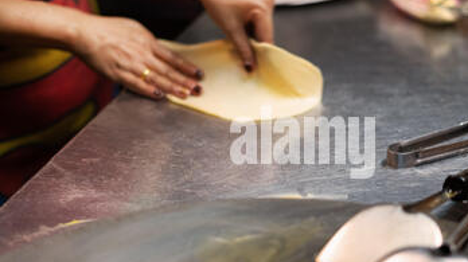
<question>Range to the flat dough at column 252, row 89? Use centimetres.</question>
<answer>125.9 cm</answer>
